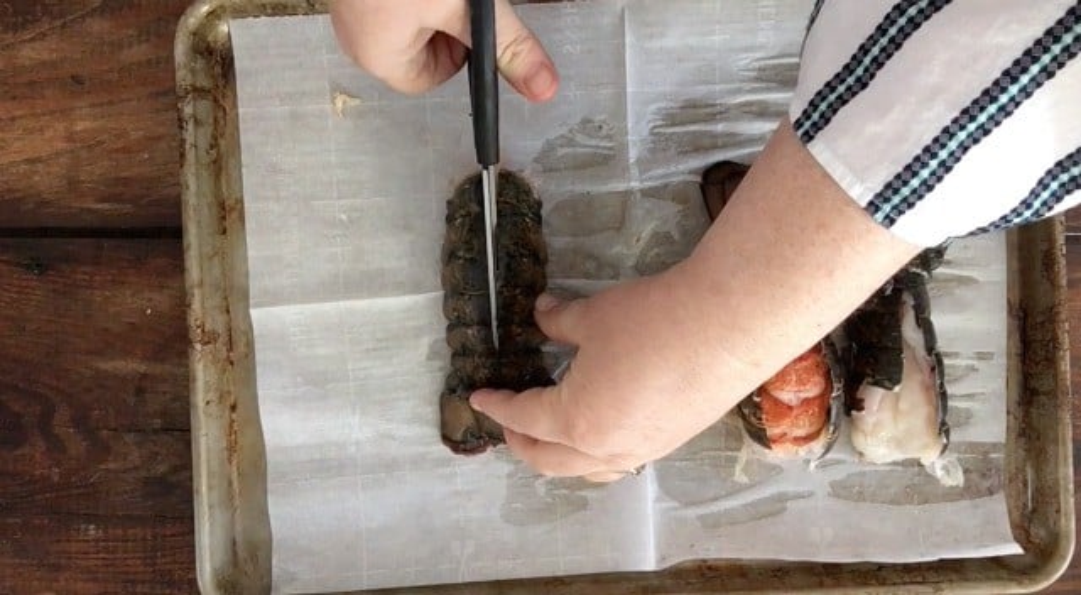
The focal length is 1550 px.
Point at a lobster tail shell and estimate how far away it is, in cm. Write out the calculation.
Location: (477, 310)
Edge pixels: (477, 452), (504, 171)
Apparent size = √((504 − 477)² + (452 − 171)²) = 282 px
Actual size ≈ 14.4 cm
Depth = focal length × actual size / apparent size = 1550 × 14.4 / 282 = 79.1 cm
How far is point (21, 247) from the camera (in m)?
0.826
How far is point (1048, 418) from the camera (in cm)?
79.9
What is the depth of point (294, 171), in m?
0.799
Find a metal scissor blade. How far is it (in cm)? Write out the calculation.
Location: (490, 244)
Edge pixels: (488, 166), (497, 350)
Apparent size = √((497 − 488)² + (350 − 166)²) = 184 px
Actual size ≈ 8.9 cm
Depth = focal length × actual size / apparent size = 1550 × 8.9 / 184 = 75.0 cm
